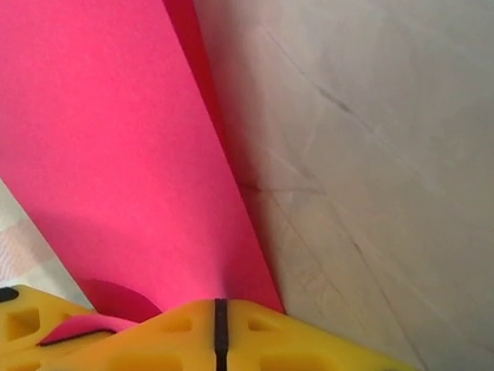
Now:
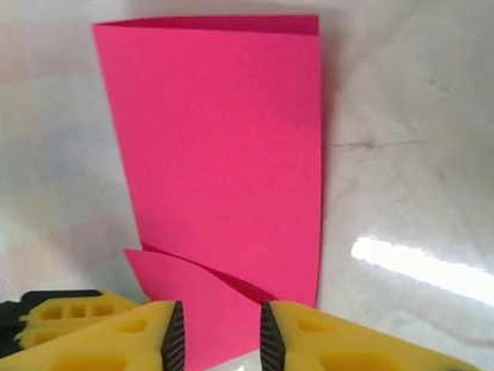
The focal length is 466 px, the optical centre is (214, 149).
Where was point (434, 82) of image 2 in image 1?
[326, 92]
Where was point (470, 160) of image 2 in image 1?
[398, 229]
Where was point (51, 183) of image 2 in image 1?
out of view
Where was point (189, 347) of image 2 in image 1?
out of view
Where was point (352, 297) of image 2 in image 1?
out of view
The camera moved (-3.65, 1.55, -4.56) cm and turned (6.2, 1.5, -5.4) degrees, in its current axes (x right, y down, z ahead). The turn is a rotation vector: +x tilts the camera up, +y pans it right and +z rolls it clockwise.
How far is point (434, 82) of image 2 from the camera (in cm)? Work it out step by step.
Match in image 1: (326, 92)
Lens distortion: small
With the camera's turn undone = (326, 92) rotated by (-6.2, -1.5, 5.4) degrees = (315, 153)
Disparity in x = 315 - 434 = -119 px
Pixels from centre = 315 - 214 = 101 px
Depth = (focal length × move right - pixels from centre × move ahead) / disparity = (466 × (-3.65) - 101 × (-4.56)) / (-119) = (-1700.9 - (-460.56)) / (-119) = -1240.34 / (-119) = 10.4 cm
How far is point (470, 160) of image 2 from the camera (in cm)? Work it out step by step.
Match in image 1: (398, 229)
Lens distortion: small
With the camera's turn undone = (398, 229) rotated by (-6.2, -1.5, 5.4) degrees = (378, 298)
Disparity in y = 298 - 160 = 138 px
Pixels from centre = 298 - 149 = 149 px
Depth = (focal length × move down - pixels from centre × move ahead) / disparity = (466 × 1.55 - 149 × (-4.56)) / 138 = (722.3 - (-679.44)) / 138 = 1401.74 / 138 = 10.2 cm
